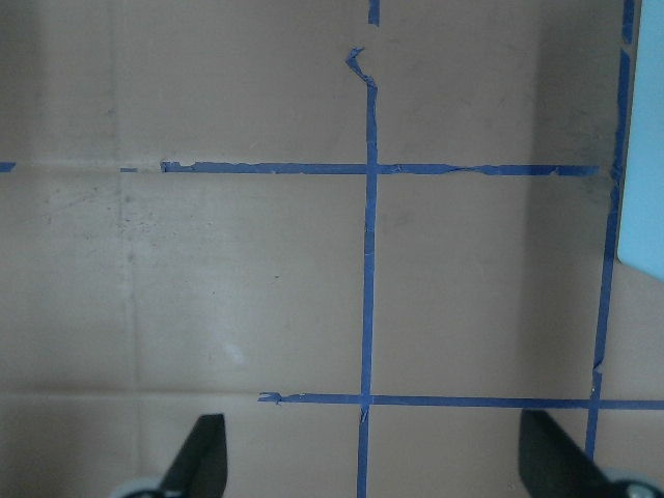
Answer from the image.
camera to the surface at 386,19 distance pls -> The camera is 45.1 cm from the surface at 386,19.
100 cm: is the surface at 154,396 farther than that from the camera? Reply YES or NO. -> NO
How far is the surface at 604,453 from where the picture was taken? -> Depth: 50.9 cm.
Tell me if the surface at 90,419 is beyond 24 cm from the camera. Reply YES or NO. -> YES
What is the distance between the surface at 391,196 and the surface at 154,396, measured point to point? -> Best guess: 32.9 cm.
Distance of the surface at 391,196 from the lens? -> The camera is 47.5 cm from the surface at 391,196.
